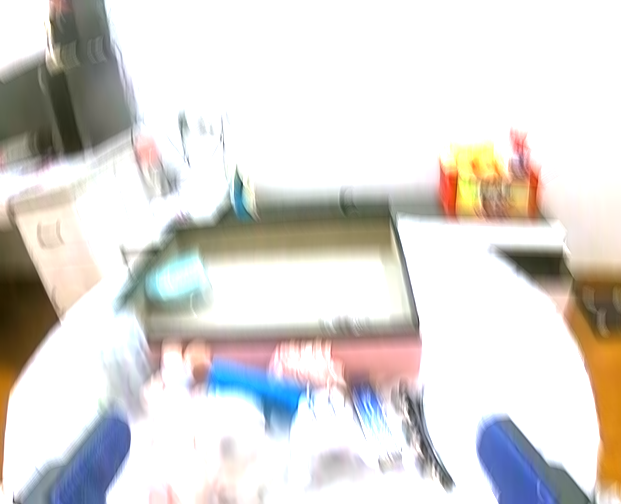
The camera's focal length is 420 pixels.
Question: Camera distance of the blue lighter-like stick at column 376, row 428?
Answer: 272 mm

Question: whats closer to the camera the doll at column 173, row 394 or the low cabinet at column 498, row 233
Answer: the doll

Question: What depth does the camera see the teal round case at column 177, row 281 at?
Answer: 430 mm

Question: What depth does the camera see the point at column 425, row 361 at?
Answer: 339 mm

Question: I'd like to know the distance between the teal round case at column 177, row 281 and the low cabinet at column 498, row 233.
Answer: 1055 mm

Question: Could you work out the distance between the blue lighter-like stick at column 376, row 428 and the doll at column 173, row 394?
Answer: 154 mm

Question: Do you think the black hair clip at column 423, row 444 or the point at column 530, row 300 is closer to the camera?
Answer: the black hair clip at column 423, row 444

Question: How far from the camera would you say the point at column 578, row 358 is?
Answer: 319 mm

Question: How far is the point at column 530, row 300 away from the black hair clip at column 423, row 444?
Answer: 233 mm

